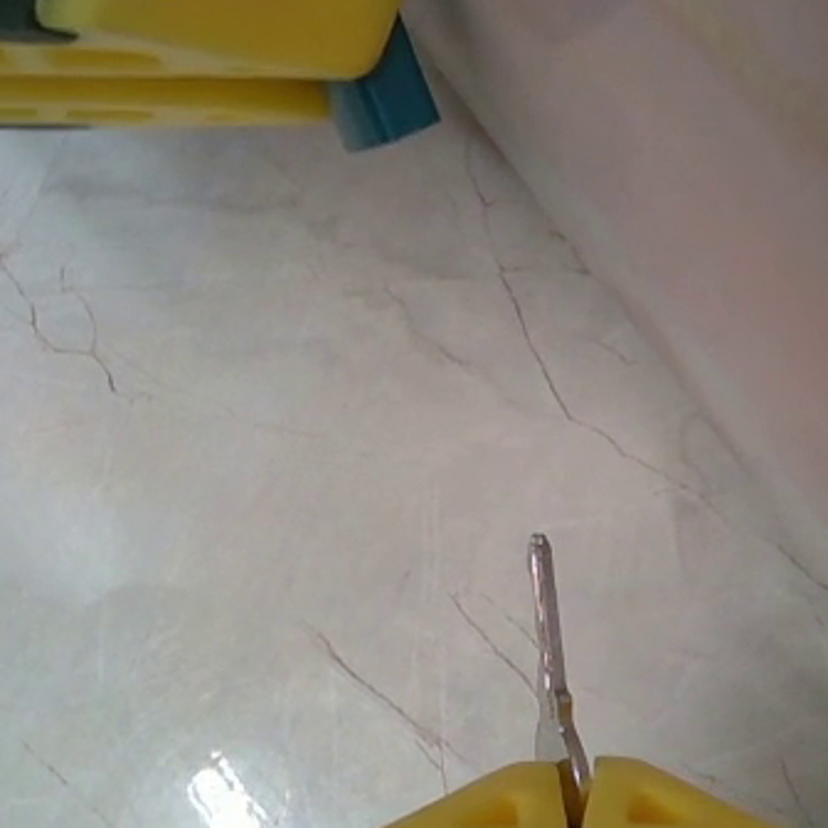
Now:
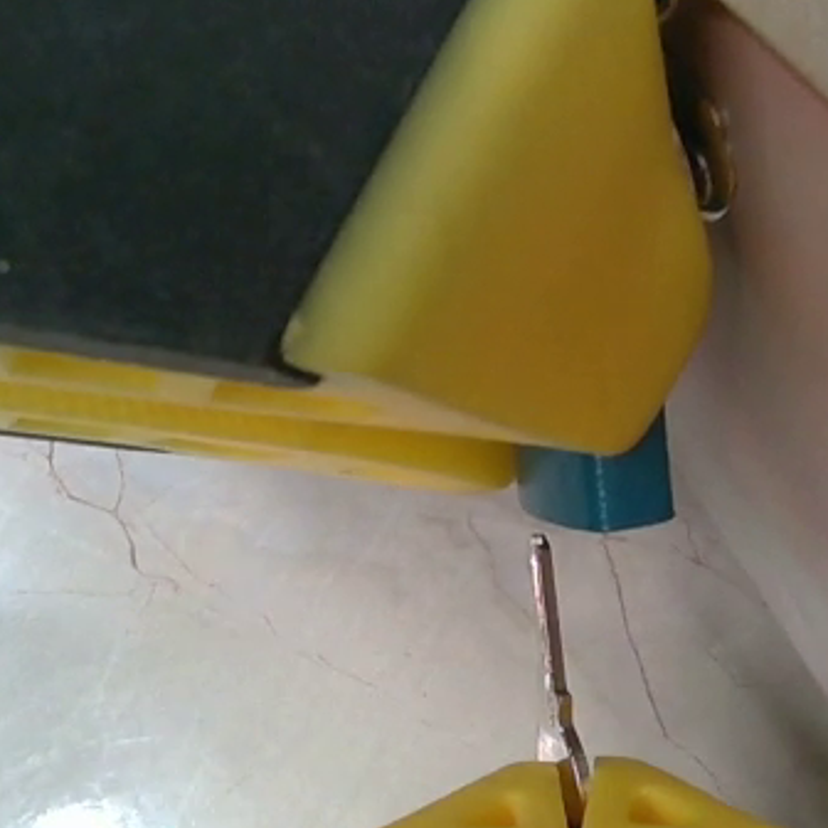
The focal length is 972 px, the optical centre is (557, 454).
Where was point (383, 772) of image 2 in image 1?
[336, 502]
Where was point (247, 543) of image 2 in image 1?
[203, 350]
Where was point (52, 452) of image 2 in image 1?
[35, 318]
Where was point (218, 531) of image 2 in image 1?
[178, 346]
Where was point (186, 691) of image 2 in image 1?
[168, 477]
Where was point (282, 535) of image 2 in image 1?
[230, 337]
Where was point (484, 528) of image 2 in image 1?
[398, 289]
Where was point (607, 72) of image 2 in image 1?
out of view
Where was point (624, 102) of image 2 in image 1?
out of view
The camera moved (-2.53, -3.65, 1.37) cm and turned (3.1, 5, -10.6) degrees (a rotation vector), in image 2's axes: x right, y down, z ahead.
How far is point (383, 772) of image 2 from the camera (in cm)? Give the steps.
In image 1: (336, 502)
Lens distortion: small
With the camera's turn undone = (336, 502) rotated by (-3.1, -5, 10.6) degrees = (234, 506)
Disparity in y = 506 - 772 = -266 px
Pixels from centre = 506 - 454 = 52 px
Depth = (focal length * move down - pixels from centre * move ahead) / disparity = (972 * (-3.65) - 52 * 1.37) / (-266) = (-3547.8 - 71.24) / (-266) = -3619.04 / (-266) = 13.6 cm
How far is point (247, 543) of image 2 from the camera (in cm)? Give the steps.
In image 1: (203, 350)
Lens distortion: small
With the camera's turn undone = (203, 350) rotated by (-3.1, -5, 10.6) degrees = (128, 327)
Disparity in y = 327 - 543 = -216 px
Pixels from centre = 327 - 454 = -127 px
Depth = (focal length * move down - pixels from centre * move ahead) / disparity = (972 * (-3.65) - (-127) * 1.37) / (-216) = (-3547.8 - (-173.99)) / (-216) = -3373.81 / (-216) = 15.6 cm
